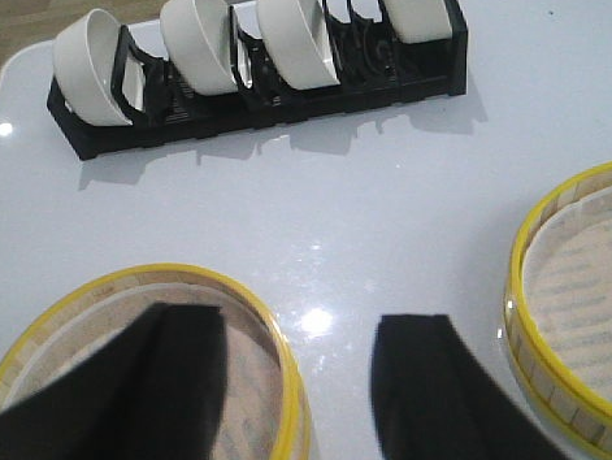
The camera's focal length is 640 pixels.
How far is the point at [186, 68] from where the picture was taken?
60.5 cm
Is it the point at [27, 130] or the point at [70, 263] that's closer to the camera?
The point at [70, 263]
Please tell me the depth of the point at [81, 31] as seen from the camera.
59.8 cm
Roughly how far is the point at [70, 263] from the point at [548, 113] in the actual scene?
46.9 cm
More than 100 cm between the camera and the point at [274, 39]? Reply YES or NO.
NO
